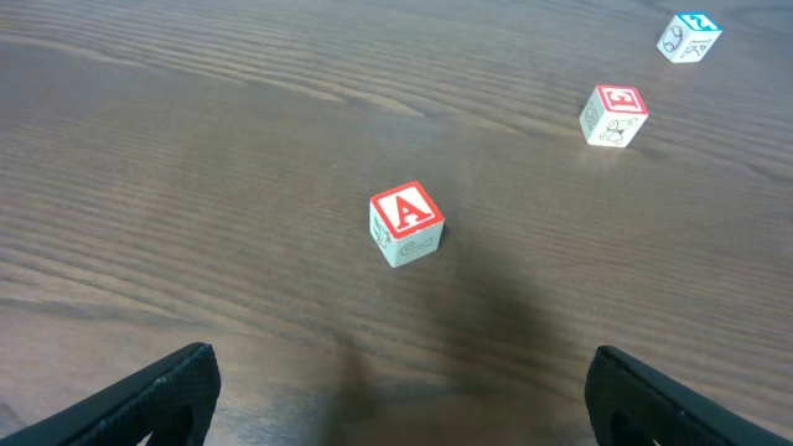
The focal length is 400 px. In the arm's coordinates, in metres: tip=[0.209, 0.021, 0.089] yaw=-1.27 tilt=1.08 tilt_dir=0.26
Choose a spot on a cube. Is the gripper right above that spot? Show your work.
Cube: pixel (405, 224)
Going straight down, the gripper lands at: (380, 432)
Gap right in the picture ≈ 0.008 m
Gap up in the picture ≈ 0.091 m
Picture right, in the arm's axes = (cos(yaw), sin(yaw)) = (cos(-1.27), sin(-1.27)) = (0.296, -0.955)
Picture up, in the arm's axes = (-sin(yaw), cos(yaw)) = (0.955, 0.296)
Move = gap right · picture right + gap up · picture up = 0.008 · (0.296, -0.955) + 0.091 · (0.955, 0.296) = (0.089, 0.019) m
New position = tip + move = (0.209, 0.021) + (0.089, 0.019) = (0.298, 0.040) m
Length of the move = √(0.089² + 0.019²) = 0.091 m
Lined up (within 0.02 m)? 0.091 ≥ 0.02, so no
